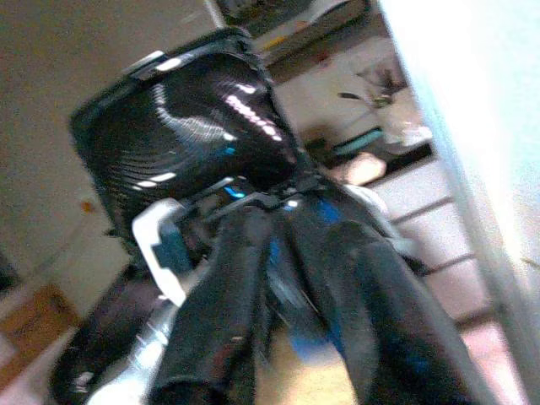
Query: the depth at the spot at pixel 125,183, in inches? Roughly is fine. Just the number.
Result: 33
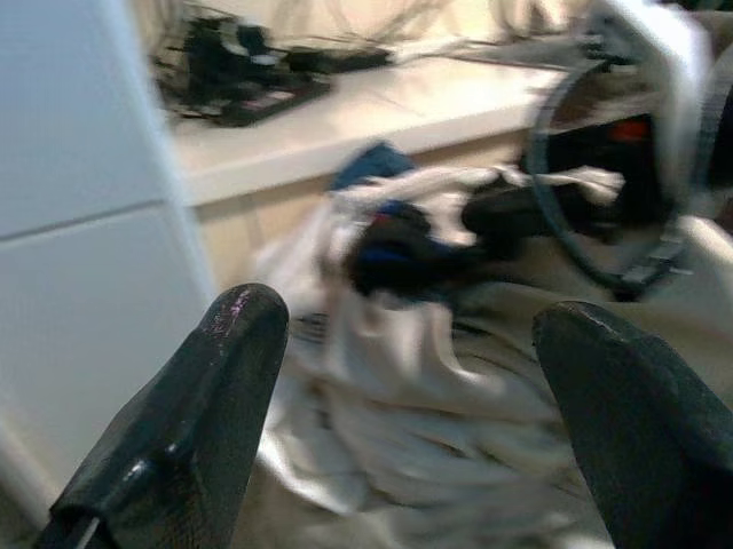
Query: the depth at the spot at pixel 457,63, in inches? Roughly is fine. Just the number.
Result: 34
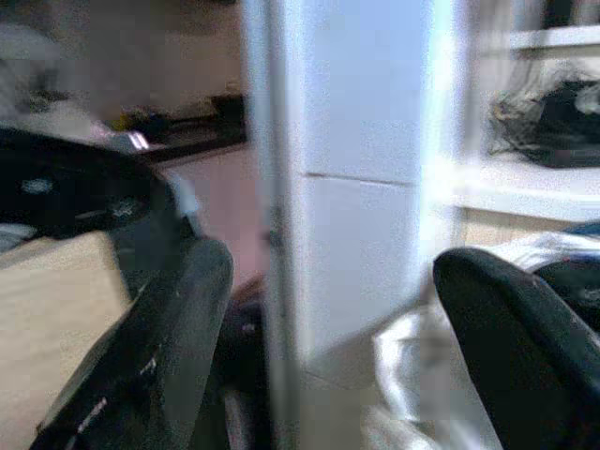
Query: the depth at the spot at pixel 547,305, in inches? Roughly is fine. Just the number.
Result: 3
